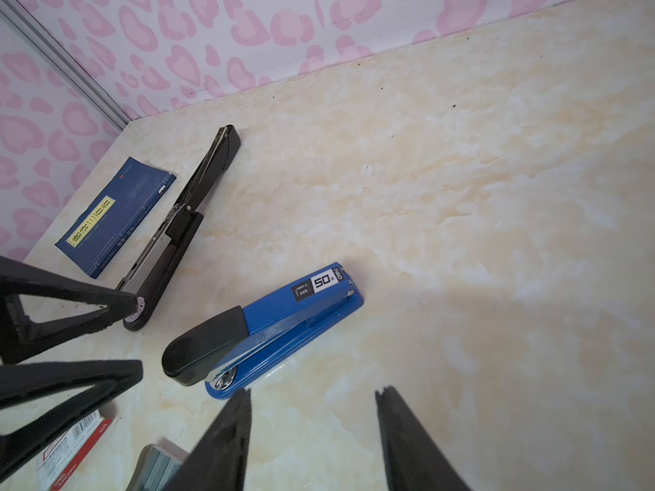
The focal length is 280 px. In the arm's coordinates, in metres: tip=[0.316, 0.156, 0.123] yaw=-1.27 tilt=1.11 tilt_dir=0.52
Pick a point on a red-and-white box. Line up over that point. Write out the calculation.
Red-and-white box: pixel (70, 446)
Going straight down, the gripper lands at: (378, 424)
Error right in the picture ≈ -0.286 m
Error up in the picture ≈ -0.010 m
Picture right, in the arm's axes = (cos(yaw), sin(yaw)) = (cos(-1.27), sin(-1.27)) = (0.296, -0.955)
Picture up, in the arm's axes = (-sin(yaw), cos(yaw)) = (0.955, 0.296)
Move = error right × picture right + error up × picture up = -0.286 × (0.296, -0.955) + (-0.010) × (0.955, 0.296) = (-0.094, 0.270) m
New position = tip + move = (0.316, 0.156) + (-0.094, 0.270) = (0.222, 0.426) m
Length of the move = √((-0.094)² + 0.270²) = 0.286 m
Lined up to begin with (within 0.02 m)? 0.286 ≥ 0.02, so no
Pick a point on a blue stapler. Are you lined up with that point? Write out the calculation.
Blue stapler: pixel (261, 327)
Going straight down, the gripper lands at: (378, 424)
Error right in the picture ≈ -0.065 m
Error up in the picture ≈ 0.054 m
Picture right, in the arm's axes = (cos(yaw), sin(yaw)) = (cos(-1.27), sin(-1.27)) = (0.296, -0.955)
Picture up, in the arm's axes = (-sin(yaw), cos(yaw)) = (0.955, 0.296)
Move = error right × picture right + error up × picture up = -0.065 × (0.296, -0.955) + 0.054 × (0.955, 0.296) = (0.032, 0.078) m
New position = tip + move = (0.316, 0.156) + (0.032, 0.078) = (0.348, 0.234) m
Length of the move = √(0.032² + 0.078²) = 0.084 m
Lined up (within 0.02 m)? 0.084 ≥ 0.02, so no
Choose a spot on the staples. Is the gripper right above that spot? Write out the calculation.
Staples: pixel (159, 465)
Going straight down, the gripper lands at: (378, 424)
Error right in the picture ≈ -0.174 m
Error up in the picture ≈ -0.022 m
Picture right, in the arm's axes = (cos(yaw), sin(yaw)) = (cos(-1.27), sin(-1.27)) = (0.296, -0.955)
Picture up, in the arm's axes = (-sin(yaw), cos(yaw)) = (0.955, 0.296)
Move = error right × picture right + error up × picture up = -0.174 × (0.296, -0.955) + (-0.022) × (0.955, 0.296) = (-0.073, 0.160) m
New position = tip + move = (0.316, 0.156) + (-0.073, 0.160) = (0.243, 0.316) m
Length of the move = √((-0.073)² + 0.160²) = 0.176 m
Lined up (within 0.02 m)? 0.176 ≥ 0.02, so no
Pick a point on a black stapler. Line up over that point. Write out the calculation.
Black stapler: pixel (184, 225)
Going straight down, the gripper lands at: (378, 424)
Error right in the picture ≈ -0.219 m
Error up in the picture ≈ 0.212 m
Picture right, in the arm's axes = (cos(yaw), sin(yaw)) = (cos(-1.27), sin(-1.27)) = (0.296, -0.955)
Picture up, in the arm's axes = (-sin(yaw), cos(yaw)) = (0.955, 0.296)
Move = error right × picture right + error up × picture up = -0.219 × (0.296, -0.955) + 0.212 × (0.955, 0.296) = (0.138, 0.272) m
New position = tip + move = (0.316, 0.156) + (0.138, 0.272) = (0.454, 0.428) m
Length of the move = √(0.138² + 0.272²) = 0.305 m
Lined up to begin with (within 0.02 m)? 0.305 ≥ 0.02, so no
